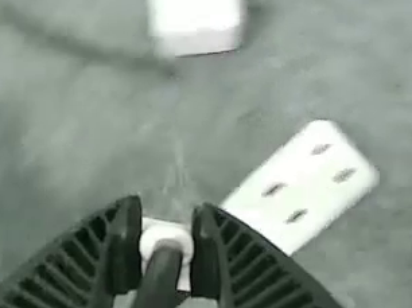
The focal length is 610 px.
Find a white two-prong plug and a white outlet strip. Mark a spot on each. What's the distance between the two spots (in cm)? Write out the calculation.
White two-prong plug: pixel (163, 245), depth ≈ 12.3 cm
White outlet strip: pixel (300, 183), depth ≈ 23.1 cm
Difference in the image plane ≈ 4.7 cm
Depth difference = 23.1 − 12.3 = 10.8 cm
Total distance = √(difference in the image plane² + depth difference²) = √(4.7² + 10.8²) = 11.8 cm
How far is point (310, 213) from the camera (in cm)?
22.9
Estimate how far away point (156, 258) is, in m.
0.12
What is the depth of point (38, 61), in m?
0.25
